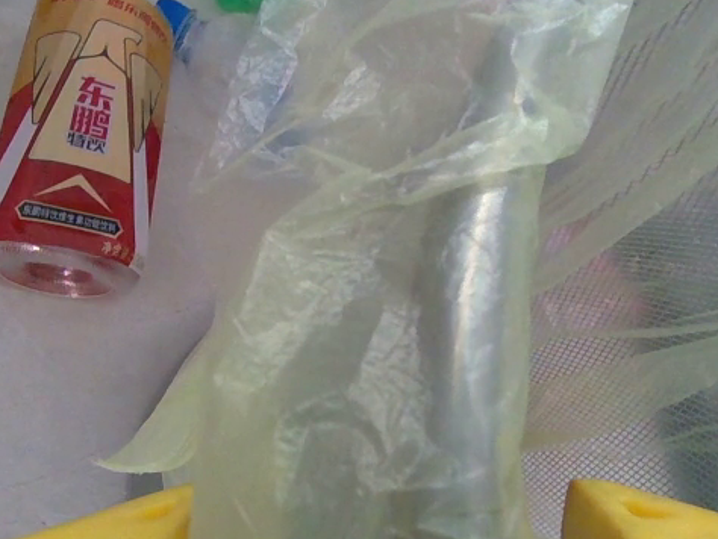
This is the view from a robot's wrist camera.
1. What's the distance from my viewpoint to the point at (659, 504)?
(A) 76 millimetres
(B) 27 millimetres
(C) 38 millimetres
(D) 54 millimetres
A
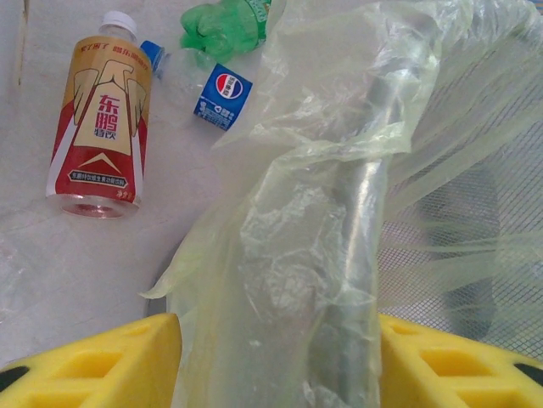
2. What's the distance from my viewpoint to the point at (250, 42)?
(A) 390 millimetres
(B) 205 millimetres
A
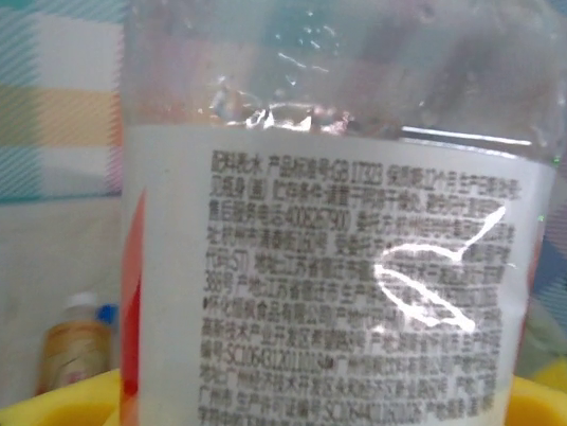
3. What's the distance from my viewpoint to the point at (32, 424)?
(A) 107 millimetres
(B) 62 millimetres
B
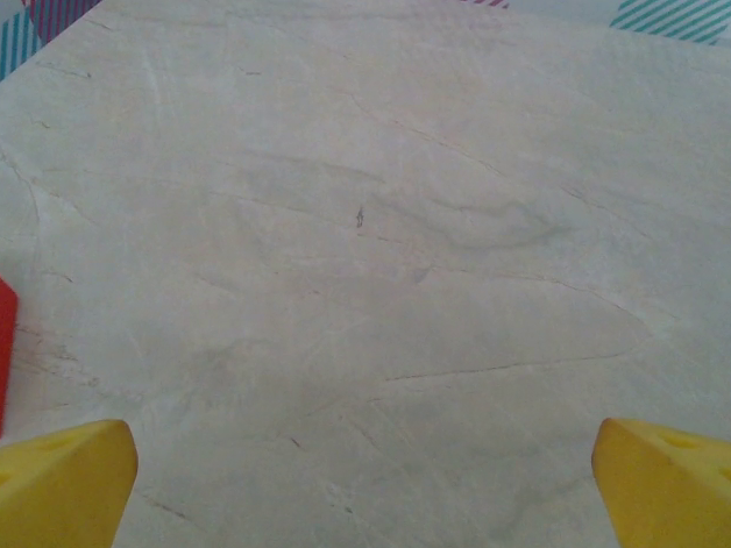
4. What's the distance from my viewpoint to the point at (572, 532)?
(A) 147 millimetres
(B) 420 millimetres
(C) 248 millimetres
A
